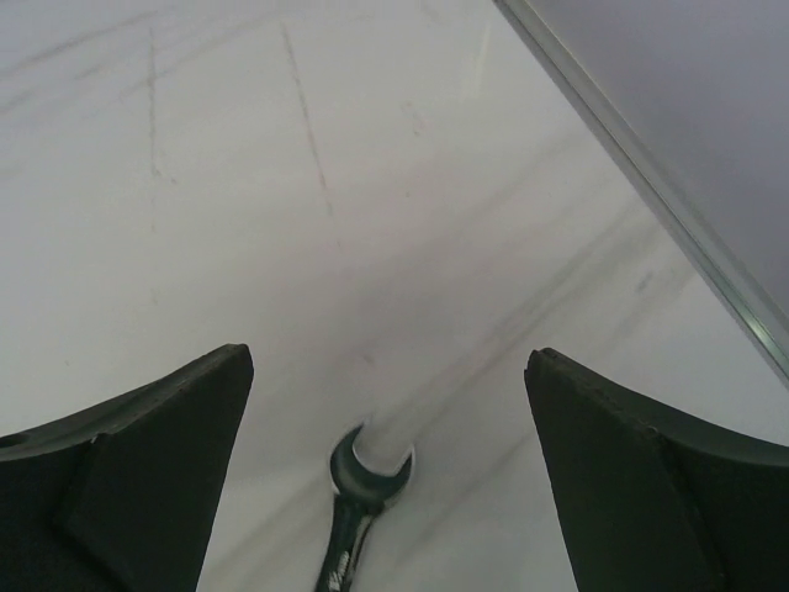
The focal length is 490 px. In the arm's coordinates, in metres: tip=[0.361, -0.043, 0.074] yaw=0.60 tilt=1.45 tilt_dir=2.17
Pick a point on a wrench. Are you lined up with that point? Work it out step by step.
Wrench: at (365, 492)
Going straight down, the gripper lands at: (378, 420)
Gap right in the image ≈ -0.005 m
Gap up in the image ≈ -0.028 m
Image right, in the arm's axes = (cos(yaw), sin(yaw)) = (cos(0.60), sin(0.60)) = (0.825, 0.565)
Image up, in the arm's axes = (-sin(yaw), cos(yaw)) = (-0.565, 0.825)
Move = gap right × image right + gap up × image up = -0.005 × (0.825, 0.565) + (-0.028) × (-0.565, 0.825) = (0.012, -0.026) m
Target = tip + move = (0.361, -0.043) + (0.012, -0.026) = (0.373, -0.069) m
Length of the move = √(0.012² + (-0.026)²) = 0.029 m
Lined up (within 0.02 m)? 0.029 ≥ 0.02, so no
